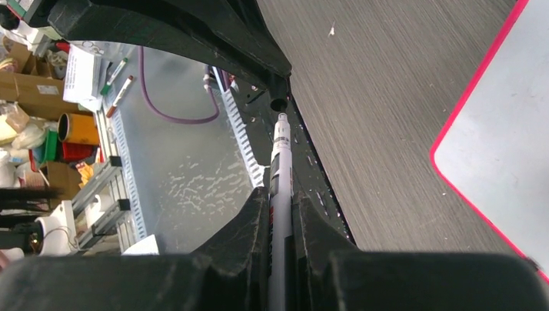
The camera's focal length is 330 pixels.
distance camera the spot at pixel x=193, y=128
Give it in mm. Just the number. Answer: 662
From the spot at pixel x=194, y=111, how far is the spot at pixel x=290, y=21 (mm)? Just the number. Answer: 261
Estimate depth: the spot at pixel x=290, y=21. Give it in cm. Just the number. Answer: 52.7
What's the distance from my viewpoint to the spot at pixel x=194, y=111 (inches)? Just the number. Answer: 26.2
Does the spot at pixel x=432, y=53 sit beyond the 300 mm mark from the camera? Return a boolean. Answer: true
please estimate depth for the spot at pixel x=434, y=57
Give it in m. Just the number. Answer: 0.381
